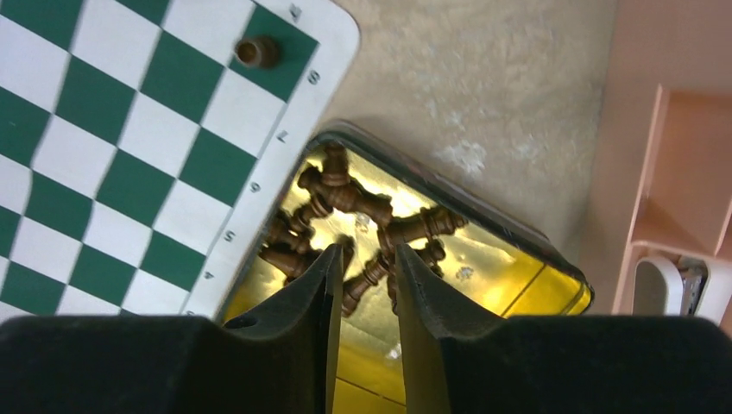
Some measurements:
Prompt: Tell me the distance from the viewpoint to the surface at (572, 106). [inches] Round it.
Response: 8 inches.

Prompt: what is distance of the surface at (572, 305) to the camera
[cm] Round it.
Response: 21 centimeters.

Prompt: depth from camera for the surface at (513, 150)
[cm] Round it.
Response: 22 centimeters.

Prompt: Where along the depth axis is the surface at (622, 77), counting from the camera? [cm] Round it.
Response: 20 centimeters.

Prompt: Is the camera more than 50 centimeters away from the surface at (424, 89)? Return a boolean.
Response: False

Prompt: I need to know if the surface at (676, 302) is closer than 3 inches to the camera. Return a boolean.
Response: False

